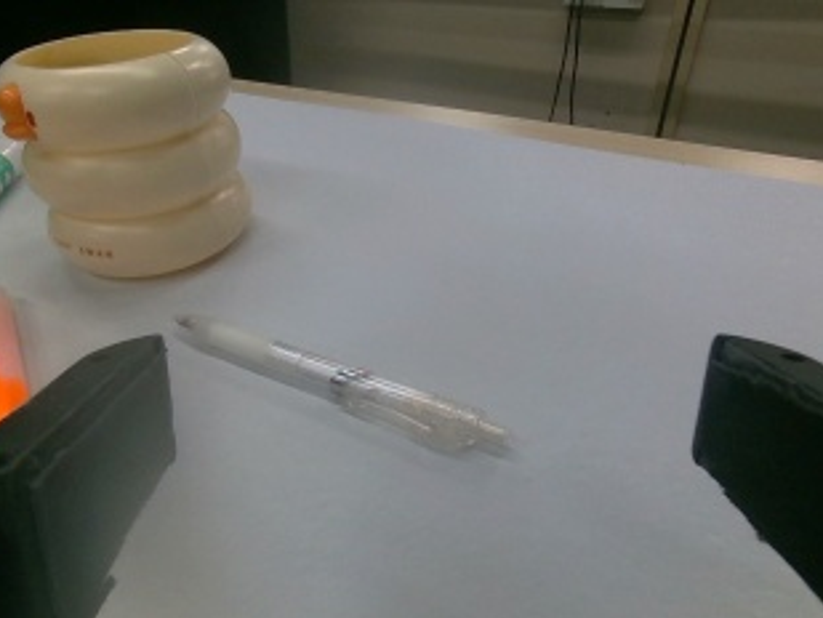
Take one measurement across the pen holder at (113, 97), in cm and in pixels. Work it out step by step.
Actual size ≈ 9.4 cm
Opposite edges: (26, 170), (239, 135)
Apparent size = √((239 - 26)² + (170 - 135)²) = 216 px
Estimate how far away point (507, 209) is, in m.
0.33
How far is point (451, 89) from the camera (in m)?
1.52
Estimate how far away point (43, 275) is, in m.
0.29
